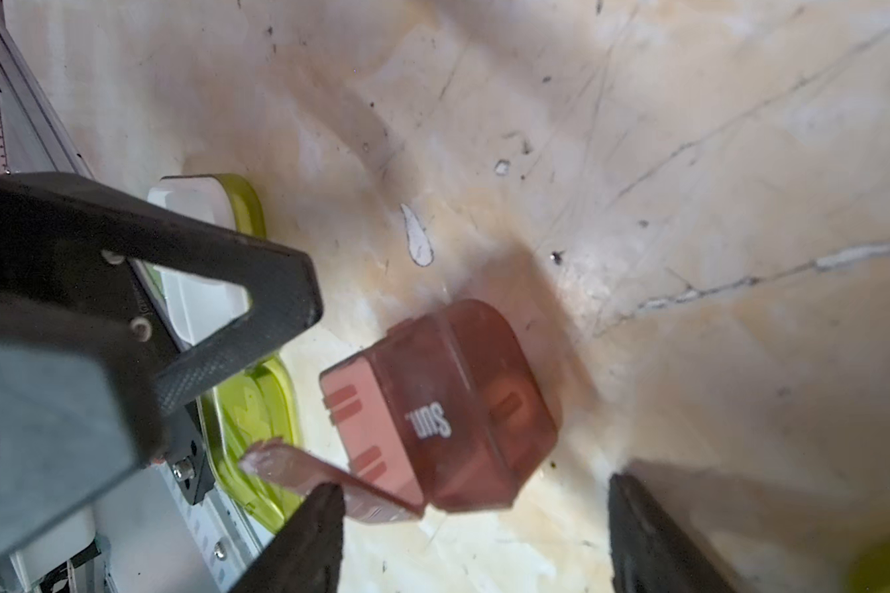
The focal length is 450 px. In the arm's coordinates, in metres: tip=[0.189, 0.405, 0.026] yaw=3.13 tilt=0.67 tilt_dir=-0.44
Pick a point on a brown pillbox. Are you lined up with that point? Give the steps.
Brown pillbox: pixel (450, 413)
Spot straight below the gripper: (473, 519)
Error right in the picture ≈ -0.004 m
Error up in the picture ≈ 0.023 m
Picture right, in the arm's axes = (cos(yaw), sin(yaw)) = (cos(3.13), sin(3.13)) = (-1.000, 0.012)
Picture up, in the arm's axes = (-sin(yaw), cos(yaw)) = (-0.012, -1.000)
Move = error right × picture right + error up × picture up = -0.004 × (-1.000, 0.012) + 0.023 × (-0.012, -1.000) = (0.004, -0.023) m
New position = tip + move = (0.189, 0.405) + (0.004, -0.023) = (0.193, 0.382) m
Length of the move = √(0.004² + (-0.023)²) = 0.023 m
Lined up (within 0.02 m)? 0.023 ≥ 0.02, so no
